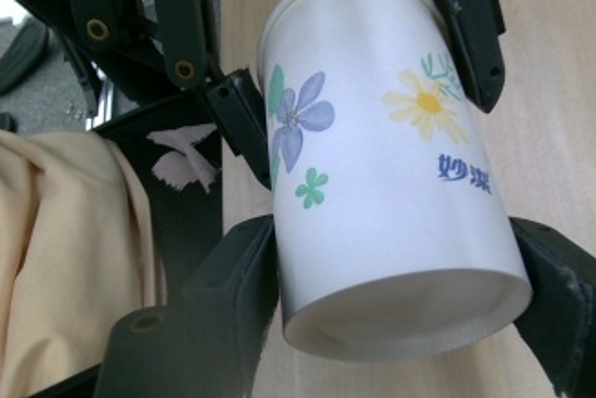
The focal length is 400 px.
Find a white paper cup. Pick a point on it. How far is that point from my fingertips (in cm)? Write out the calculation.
Where the fingertips would meet: at (384, 241), depth: about 11.2 cm
White paper cup: at (405, 278), depth: about 6.0 cm
Forward = object depth - fingertip depth = 6.0 - 11.2 = -5.2 cm
Right of the fingertips: about -0.1 cm
Down from the fingertips: about 0.3 cm
Straight-line distance = sqrt(forward^2 + right^2 + down^2) = sqrt((-5.2)^2 + (-0.1)^2 + 0.3^2) = 5.2 cm
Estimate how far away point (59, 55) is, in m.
1.160
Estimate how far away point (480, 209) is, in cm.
6.7
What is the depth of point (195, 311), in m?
0.062
